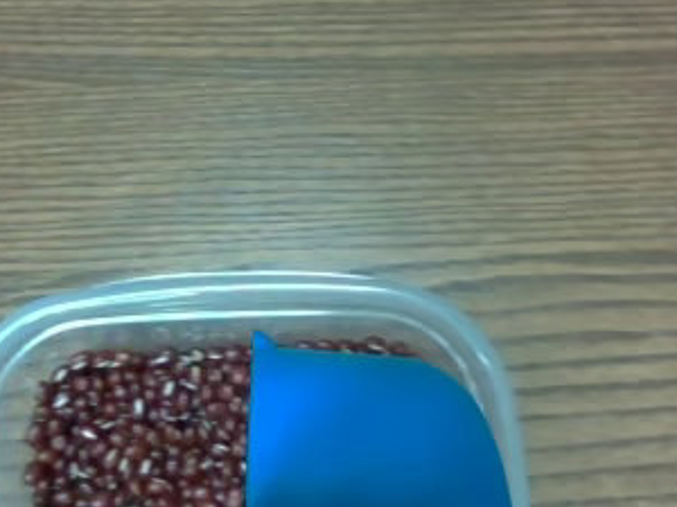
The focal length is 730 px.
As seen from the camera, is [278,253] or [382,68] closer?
[278,253]

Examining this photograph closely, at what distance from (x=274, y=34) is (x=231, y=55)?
0.066 feet

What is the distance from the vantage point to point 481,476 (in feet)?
0.41

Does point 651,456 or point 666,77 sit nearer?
point 651,456

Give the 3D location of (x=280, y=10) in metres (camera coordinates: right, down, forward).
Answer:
(-0.025, -0.103, 0.315)

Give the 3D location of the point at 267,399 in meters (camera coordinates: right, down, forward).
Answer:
(-0.013, 0.026, 0.127)

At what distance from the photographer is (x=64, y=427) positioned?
0.22 meters

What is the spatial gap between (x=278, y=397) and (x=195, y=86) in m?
0.21

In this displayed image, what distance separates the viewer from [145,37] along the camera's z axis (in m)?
0.31

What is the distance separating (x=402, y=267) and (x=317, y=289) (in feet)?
0.28

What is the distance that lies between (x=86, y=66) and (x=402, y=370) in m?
0.23

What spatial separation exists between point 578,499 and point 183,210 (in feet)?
0.60

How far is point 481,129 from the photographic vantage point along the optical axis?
30.4 centimetres

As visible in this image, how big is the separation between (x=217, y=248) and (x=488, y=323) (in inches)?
4.23

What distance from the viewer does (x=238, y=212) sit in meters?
0.29

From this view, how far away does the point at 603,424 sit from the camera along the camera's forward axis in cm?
27.3

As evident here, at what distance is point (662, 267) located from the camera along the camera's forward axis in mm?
291

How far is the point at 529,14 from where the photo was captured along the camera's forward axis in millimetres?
319

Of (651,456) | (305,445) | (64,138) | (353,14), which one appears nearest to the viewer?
(305,445)

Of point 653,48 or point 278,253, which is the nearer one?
point 278,253

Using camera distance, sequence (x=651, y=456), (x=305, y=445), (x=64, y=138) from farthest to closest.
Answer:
1. (x=64, y=138)
2. (x=651, y=456)
3. (x=305, y=445)

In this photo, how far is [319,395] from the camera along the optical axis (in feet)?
0.42

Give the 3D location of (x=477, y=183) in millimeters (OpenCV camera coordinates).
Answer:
(54, -27, 297)
